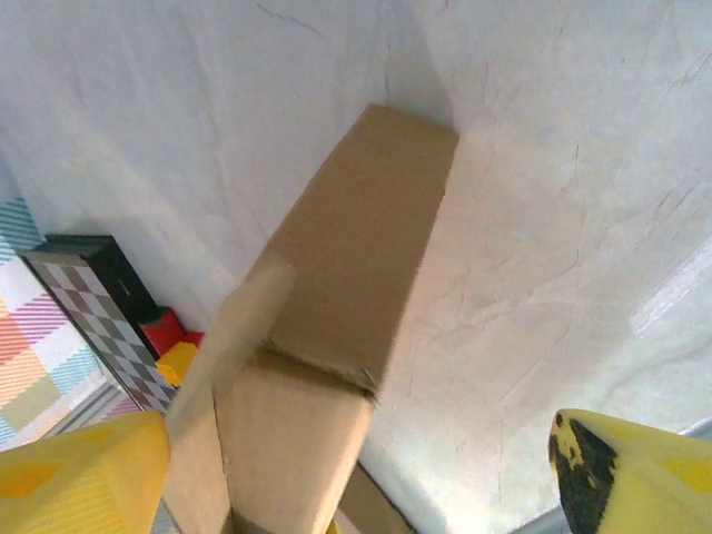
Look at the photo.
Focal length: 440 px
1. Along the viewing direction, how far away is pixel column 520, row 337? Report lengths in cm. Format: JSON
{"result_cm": 28.9}
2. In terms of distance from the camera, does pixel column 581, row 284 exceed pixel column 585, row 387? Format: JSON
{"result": false}
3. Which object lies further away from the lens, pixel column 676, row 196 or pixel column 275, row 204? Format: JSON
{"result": "pixel column 275, row 204"}
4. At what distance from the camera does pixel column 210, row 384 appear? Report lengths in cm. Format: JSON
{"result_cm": 11.5}
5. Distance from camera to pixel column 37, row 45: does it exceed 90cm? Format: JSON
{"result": false}
